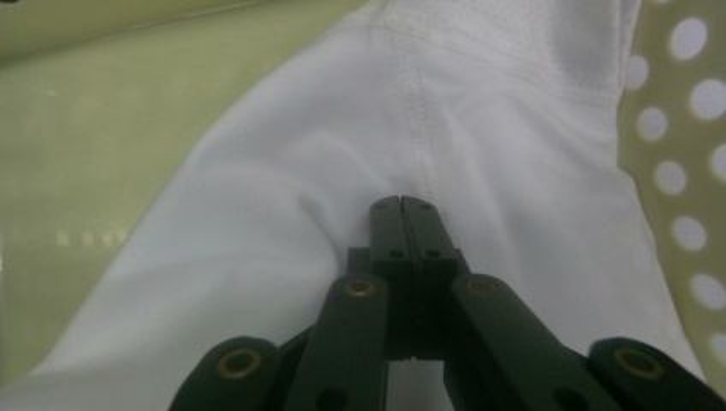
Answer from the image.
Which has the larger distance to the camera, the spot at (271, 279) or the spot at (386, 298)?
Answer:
the spot at (271, 279)
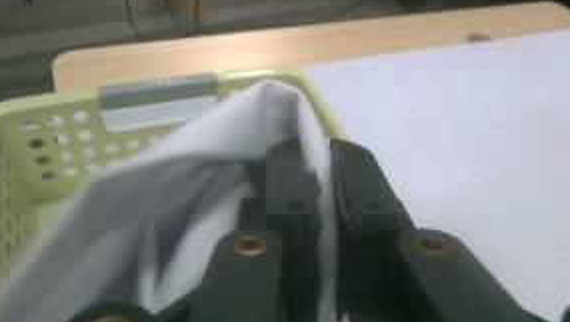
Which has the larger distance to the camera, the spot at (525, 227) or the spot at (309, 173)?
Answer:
the spot at (525, 227)
